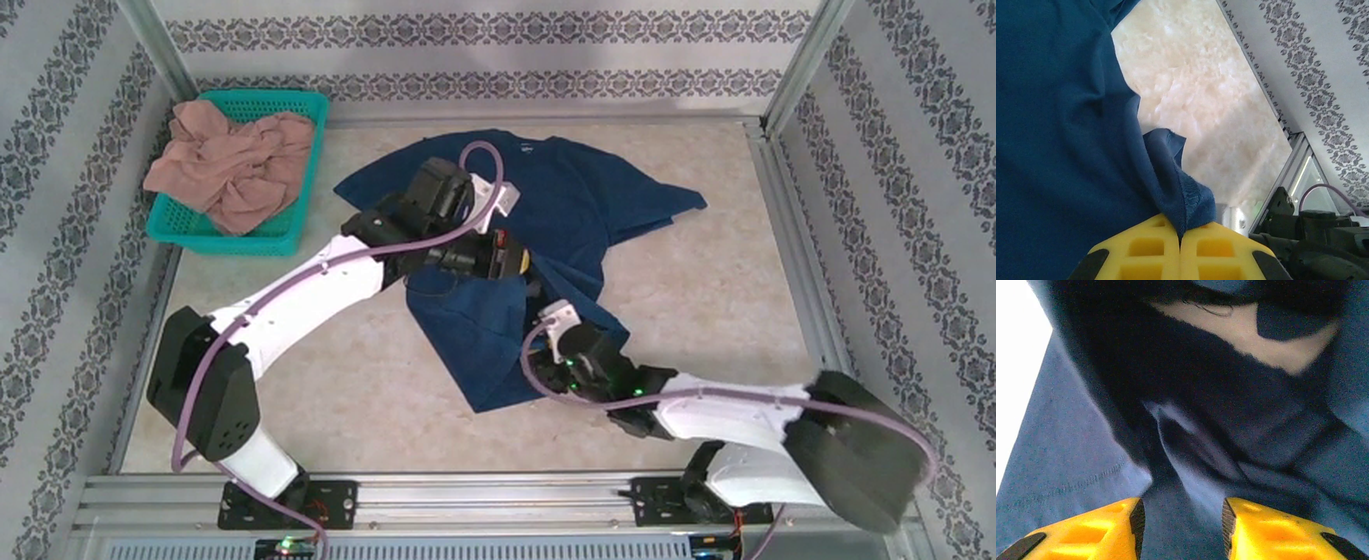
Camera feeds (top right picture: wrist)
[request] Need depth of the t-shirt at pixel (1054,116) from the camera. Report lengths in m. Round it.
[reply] ~0.24 m
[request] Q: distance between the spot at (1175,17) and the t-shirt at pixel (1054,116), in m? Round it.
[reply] ~0.29 m
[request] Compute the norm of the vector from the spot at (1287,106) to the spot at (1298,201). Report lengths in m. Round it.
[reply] ~0.26 m
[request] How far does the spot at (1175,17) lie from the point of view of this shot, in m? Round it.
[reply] ~0.41 m
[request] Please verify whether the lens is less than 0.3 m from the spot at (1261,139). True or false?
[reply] false
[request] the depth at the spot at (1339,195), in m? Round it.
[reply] ~0.66 m
